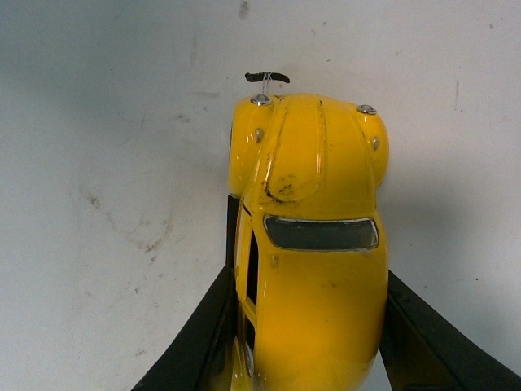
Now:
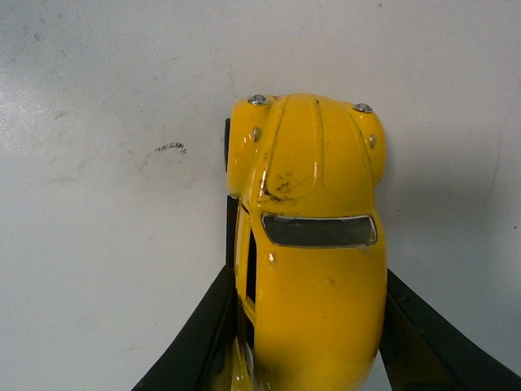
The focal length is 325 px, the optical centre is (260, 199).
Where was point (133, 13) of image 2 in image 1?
hidden
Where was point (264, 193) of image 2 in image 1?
moved
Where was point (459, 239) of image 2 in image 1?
out of view
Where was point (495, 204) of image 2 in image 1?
out of view
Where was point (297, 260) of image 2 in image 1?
moved
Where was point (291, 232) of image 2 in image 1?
moved
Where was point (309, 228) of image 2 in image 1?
moved
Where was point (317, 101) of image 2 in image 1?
moved
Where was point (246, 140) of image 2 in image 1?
moved
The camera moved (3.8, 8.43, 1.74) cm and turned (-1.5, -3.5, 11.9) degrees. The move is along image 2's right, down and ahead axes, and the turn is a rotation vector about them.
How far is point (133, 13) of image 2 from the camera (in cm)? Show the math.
Match in image 1: hidden, so can't triangulate
Estimated depth ≈ 9.8 cm
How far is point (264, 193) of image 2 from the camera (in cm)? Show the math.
Match in image 1: it moved, so can't triangulate
Estimated depth ≈ 8.2 cm
